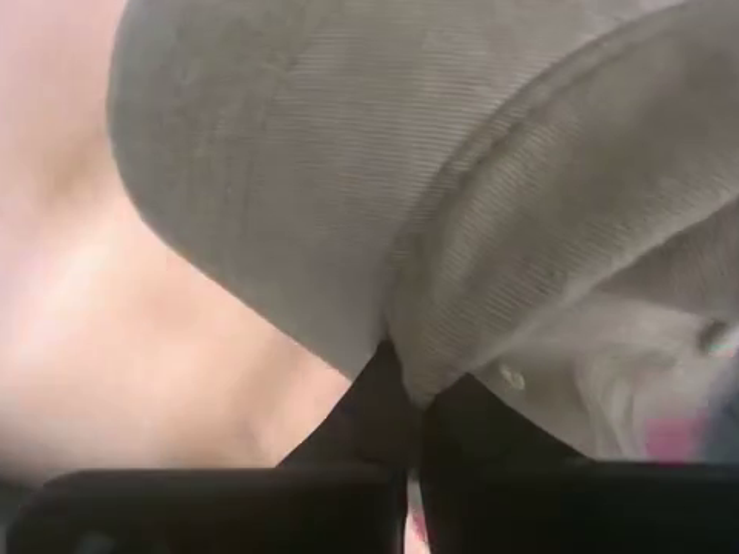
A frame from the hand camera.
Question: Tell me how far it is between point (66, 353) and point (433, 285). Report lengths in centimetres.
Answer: It comes to 23.2 cm.

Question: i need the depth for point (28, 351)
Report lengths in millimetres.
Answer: I'd say 241 mm.

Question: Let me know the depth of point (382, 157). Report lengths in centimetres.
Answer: 9.2 cm from the camera.

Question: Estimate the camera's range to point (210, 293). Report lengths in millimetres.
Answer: About 273 mm from the camera.

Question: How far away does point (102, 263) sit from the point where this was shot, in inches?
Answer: It's roughly 9.6 in from the lens.

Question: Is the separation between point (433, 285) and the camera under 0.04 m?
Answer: No

